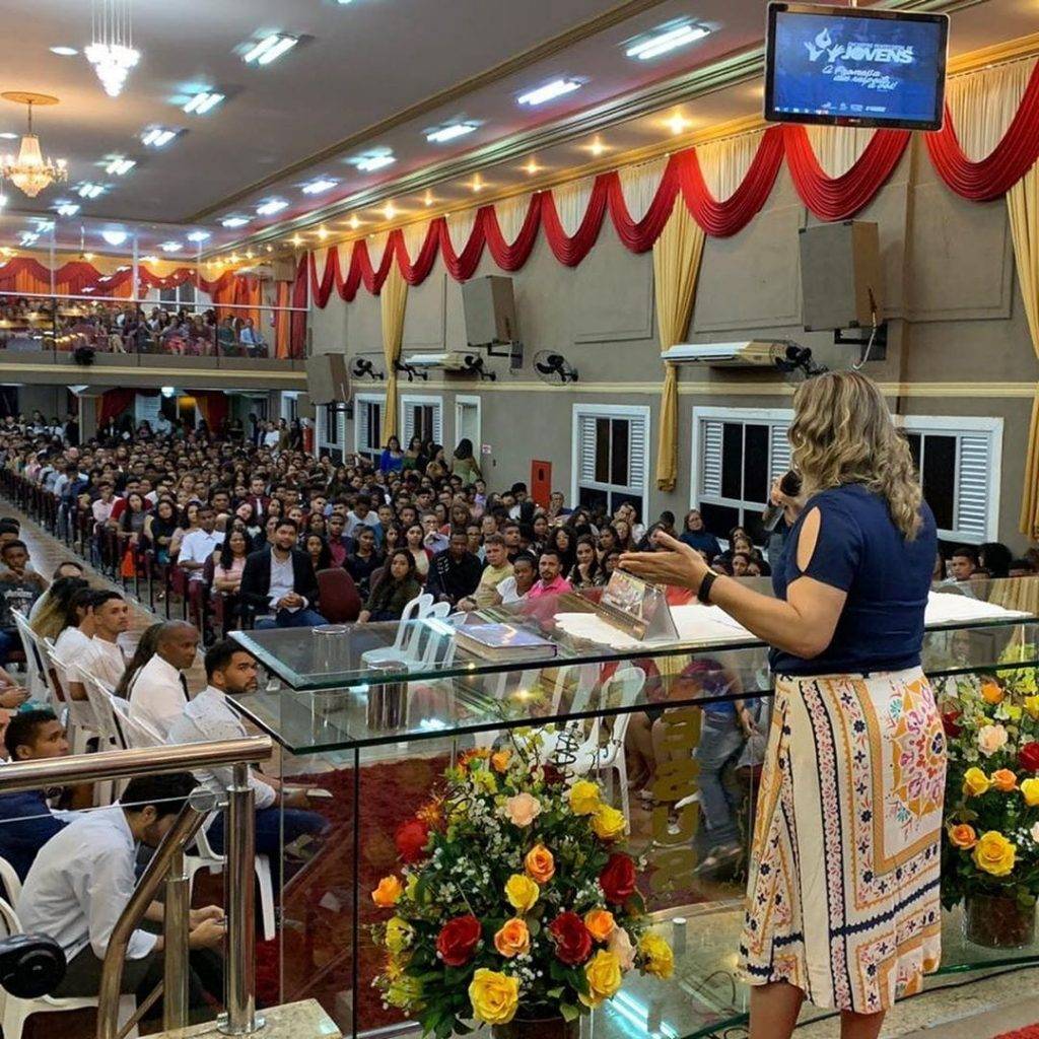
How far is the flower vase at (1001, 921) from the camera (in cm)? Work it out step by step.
Edge pixels: (964, 913), (1038, 913)
Real size ≈ 18.8 cm
Size in the image = 1038 - 964 = 74 px
Focal length ≈ 1190 px
Depth = focal length · real size / size in the image = 1190 · 18.8 / 74 = 302.3 cm
